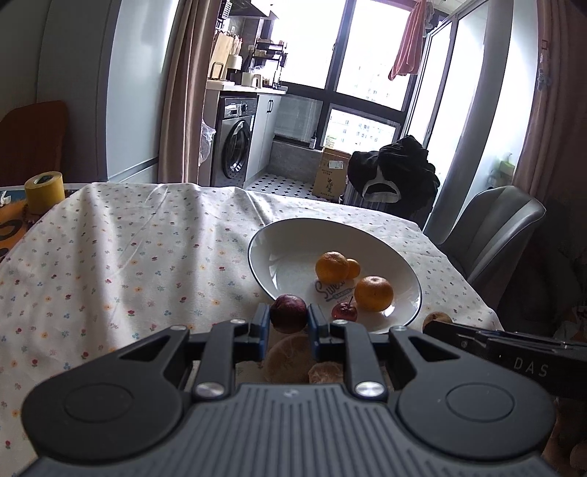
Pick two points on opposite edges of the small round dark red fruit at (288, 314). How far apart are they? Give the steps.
Actual size ≈ 2.1 cm
Edge pixels: (288, 294), (288, 334)
Apparent size = 334 - 294 = 40 px
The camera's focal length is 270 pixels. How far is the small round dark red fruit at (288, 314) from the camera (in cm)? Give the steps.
Depth = focal length · actual size / apparent size = 270 · 2.1 / 40 = 14.2 cm
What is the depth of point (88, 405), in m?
0.04
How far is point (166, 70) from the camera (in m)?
0.87
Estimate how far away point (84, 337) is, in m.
0.18
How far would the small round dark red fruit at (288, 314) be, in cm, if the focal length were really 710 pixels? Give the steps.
Depth = focal length · actual size / apparent size = 710 · 2.1 / 40 = 37.3 cm
